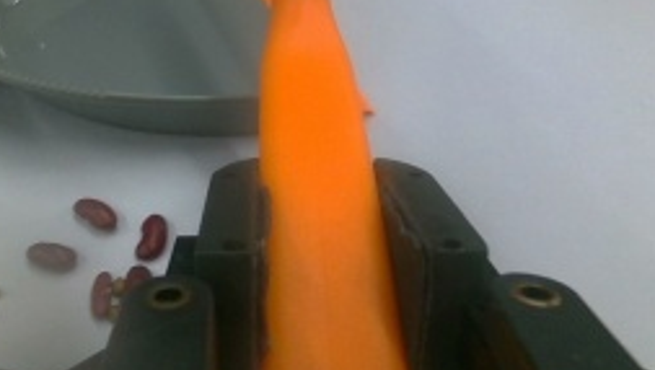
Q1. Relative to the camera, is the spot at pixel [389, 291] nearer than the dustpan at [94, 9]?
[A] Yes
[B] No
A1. A

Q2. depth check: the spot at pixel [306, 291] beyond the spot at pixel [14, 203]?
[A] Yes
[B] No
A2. B

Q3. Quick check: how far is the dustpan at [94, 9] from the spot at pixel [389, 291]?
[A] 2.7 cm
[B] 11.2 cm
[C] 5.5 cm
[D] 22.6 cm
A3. D

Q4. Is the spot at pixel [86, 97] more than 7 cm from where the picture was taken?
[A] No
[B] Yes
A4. B

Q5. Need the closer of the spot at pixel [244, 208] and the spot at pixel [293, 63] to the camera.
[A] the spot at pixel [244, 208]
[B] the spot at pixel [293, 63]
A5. A

